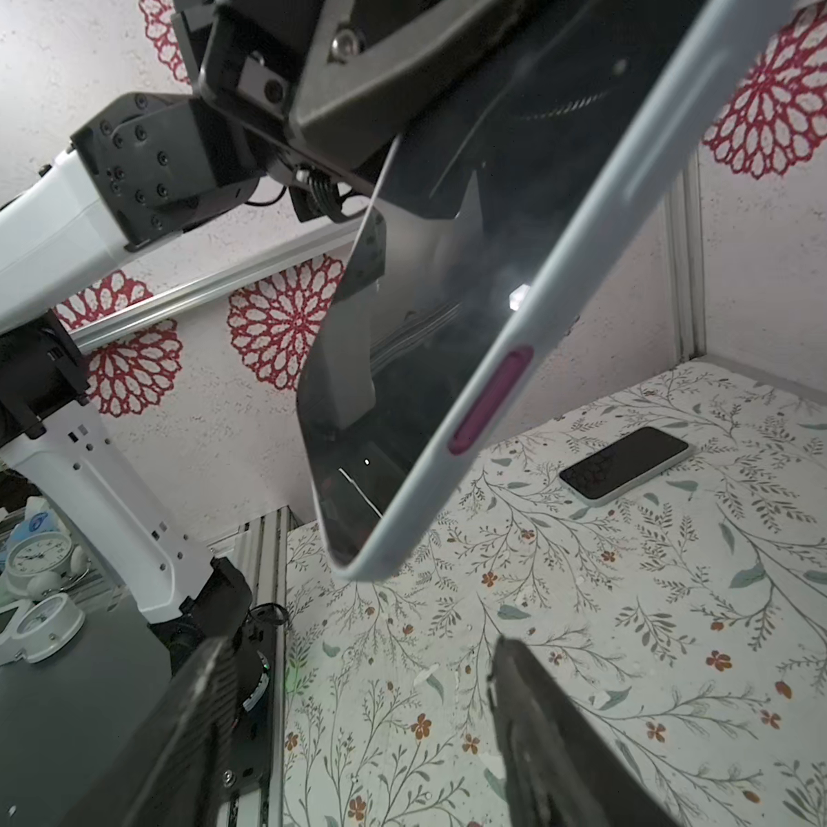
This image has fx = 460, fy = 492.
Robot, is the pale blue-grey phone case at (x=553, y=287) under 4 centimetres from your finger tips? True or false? false
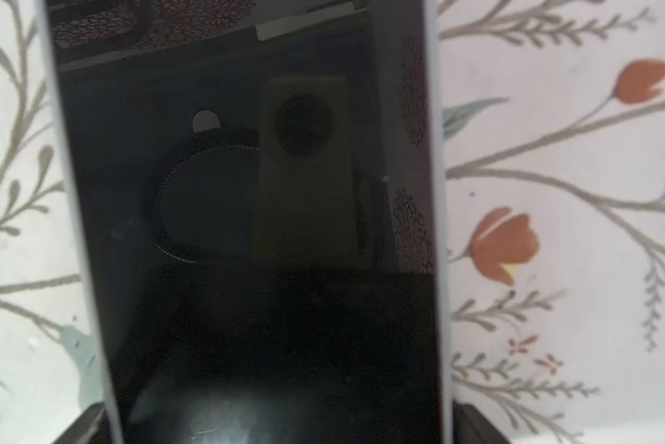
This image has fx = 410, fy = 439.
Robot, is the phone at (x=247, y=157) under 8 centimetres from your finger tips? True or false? true
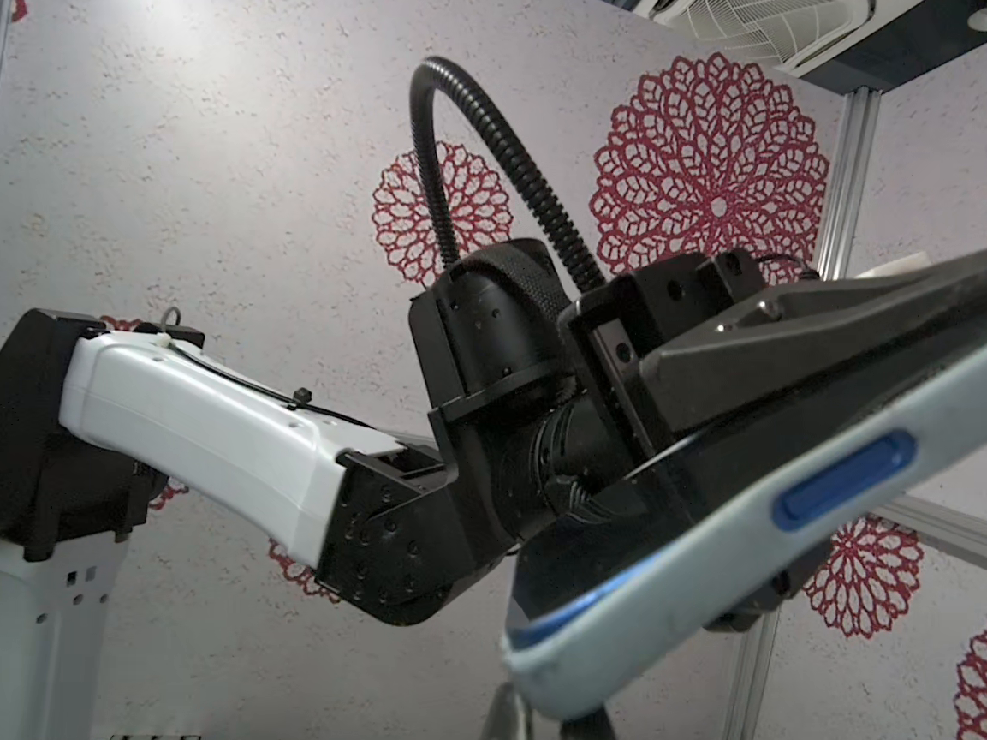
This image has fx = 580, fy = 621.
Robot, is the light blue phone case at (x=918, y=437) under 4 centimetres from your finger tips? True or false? false
